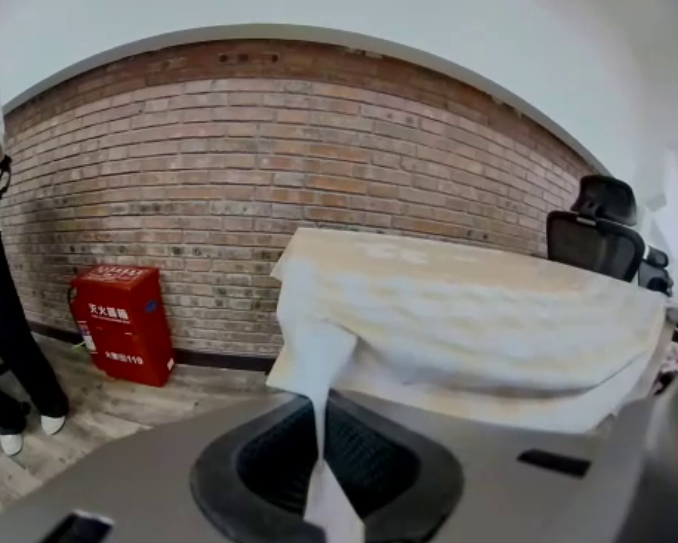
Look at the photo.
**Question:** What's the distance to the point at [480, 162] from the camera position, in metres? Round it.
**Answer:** 0.90

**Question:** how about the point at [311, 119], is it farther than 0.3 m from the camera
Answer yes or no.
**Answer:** Yes.

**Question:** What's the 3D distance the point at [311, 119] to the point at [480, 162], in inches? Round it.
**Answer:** 30

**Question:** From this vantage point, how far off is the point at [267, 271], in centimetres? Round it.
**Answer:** 91

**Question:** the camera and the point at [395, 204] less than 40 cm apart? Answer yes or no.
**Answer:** No.

